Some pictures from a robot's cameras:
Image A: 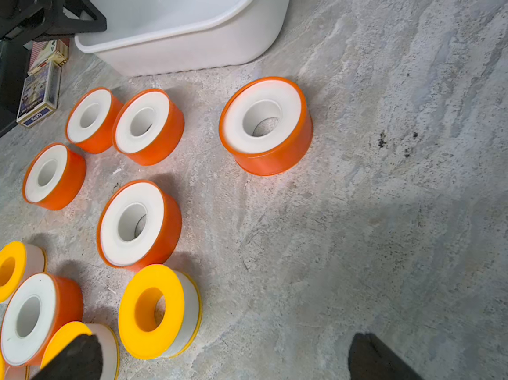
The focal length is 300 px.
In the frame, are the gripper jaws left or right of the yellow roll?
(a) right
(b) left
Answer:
a
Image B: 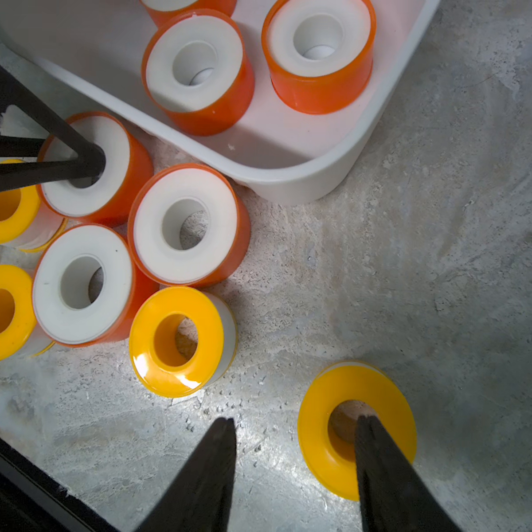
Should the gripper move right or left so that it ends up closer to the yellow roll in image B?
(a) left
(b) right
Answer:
a
